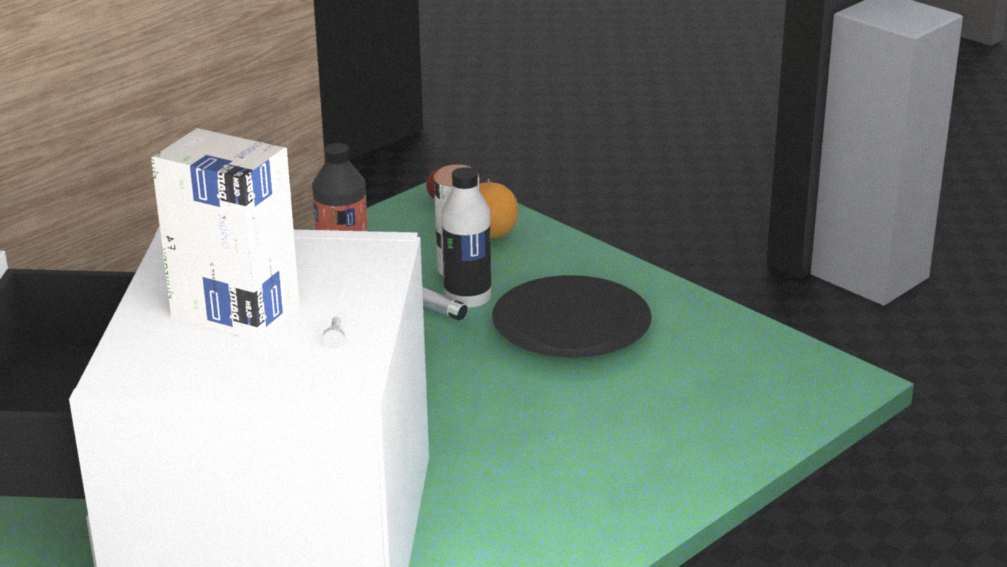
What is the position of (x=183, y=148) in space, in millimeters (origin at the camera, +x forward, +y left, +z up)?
(1447, 270, 113)

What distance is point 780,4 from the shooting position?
16.273 feet

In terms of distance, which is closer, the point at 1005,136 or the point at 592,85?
the point at 1005,136

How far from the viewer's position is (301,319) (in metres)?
1.509

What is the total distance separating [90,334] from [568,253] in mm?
665

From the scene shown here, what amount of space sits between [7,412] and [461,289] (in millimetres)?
679

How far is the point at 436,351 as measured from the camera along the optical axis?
1943mm

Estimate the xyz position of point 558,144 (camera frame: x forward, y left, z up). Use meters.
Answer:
(4.165, -0.133, 0.335)

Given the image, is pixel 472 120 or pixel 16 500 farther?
pixel 472 120

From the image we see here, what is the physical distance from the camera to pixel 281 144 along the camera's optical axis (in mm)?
2497

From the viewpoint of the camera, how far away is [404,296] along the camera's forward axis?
154.3 cm

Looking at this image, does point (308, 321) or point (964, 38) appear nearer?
point (308, 321)

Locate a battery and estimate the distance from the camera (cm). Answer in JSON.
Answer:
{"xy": [444, 304], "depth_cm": 199.8}

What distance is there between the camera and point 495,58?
15.212 ft

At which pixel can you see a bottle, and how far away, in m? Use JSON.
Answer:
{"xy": [339, 193], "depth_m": 2.051}

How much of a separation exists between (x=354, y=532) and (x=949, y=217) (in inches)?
103.96

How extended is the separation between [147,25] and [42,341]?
26.91 inches

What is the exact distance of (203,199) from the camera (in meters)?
1.429

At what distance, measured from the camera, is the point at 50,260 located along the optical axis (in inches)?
89.77
